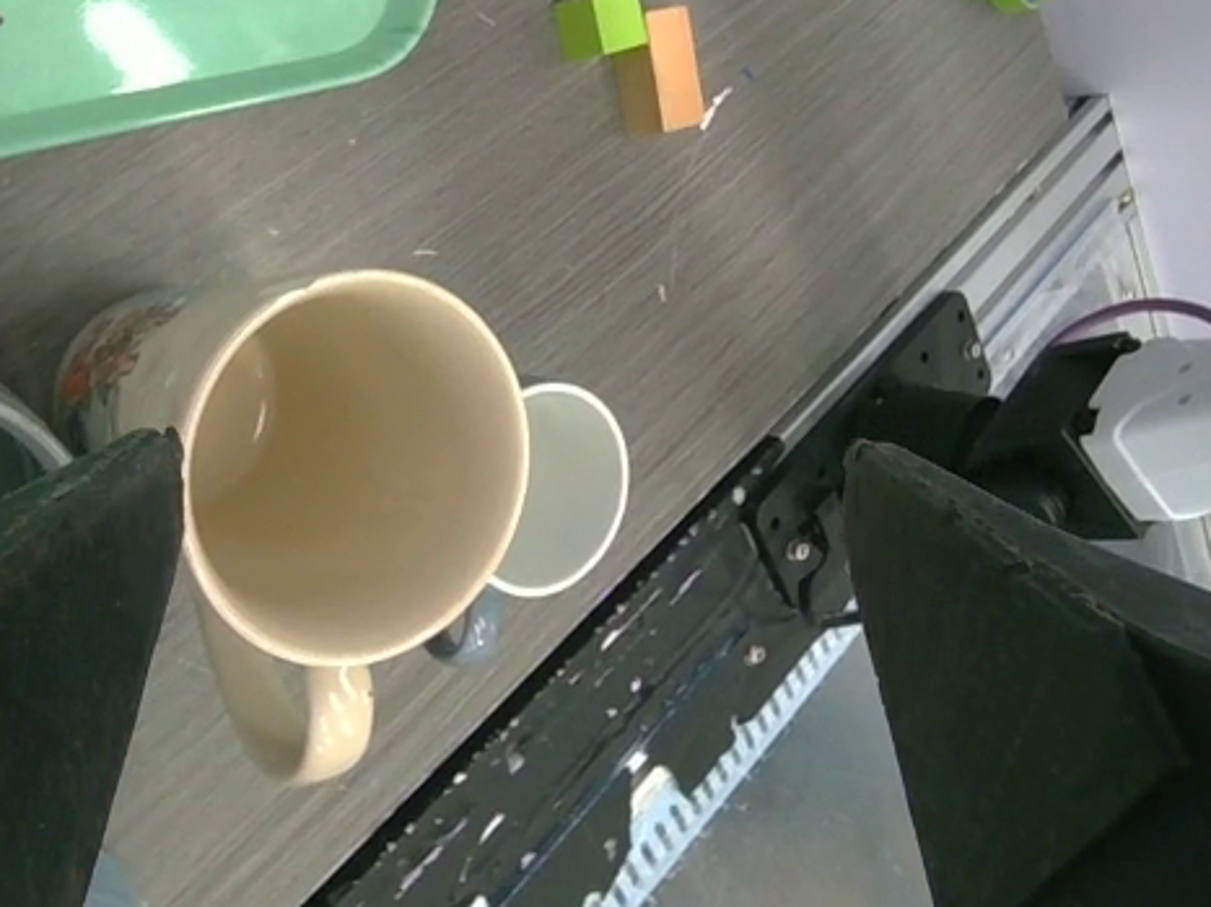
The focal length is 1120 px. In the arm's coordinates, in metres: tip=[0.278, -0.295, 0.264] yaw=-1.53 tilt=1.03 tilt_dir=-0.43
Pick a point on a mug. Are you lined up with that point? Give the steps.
Mug: at (325, 384)
Spot straight below the gripper: (150, 389)
Offset right in the picture ≈ 0.068 m
Offset up in the picture ≈ -0.004 m
Picture right, in the arm's axes = (cos(yaw), sin(yaw)) = (cos(-1.53), sin(-1.53)) = (0.041, -0.999)
Picture up, in the arm's axes = (-sin(yaw), cos(yaw)) = (0.999, 0.041)
Move = offset right × picture right + offset up × picture up = 0.068 × (0.041, -0.999) + (-0.004) × (0.999, 0.041) = (-0.001, -0.068) m
Goal = tip + move = (0.278, -0.295) + (-0.001, -0.068) = (0.277, -0.363) m
Distance to move = √((-0.001)² + (-0.068)²) = 0.068 m
Lined up (within 0.02 m)? 0.068 ≥ 0.02, so no
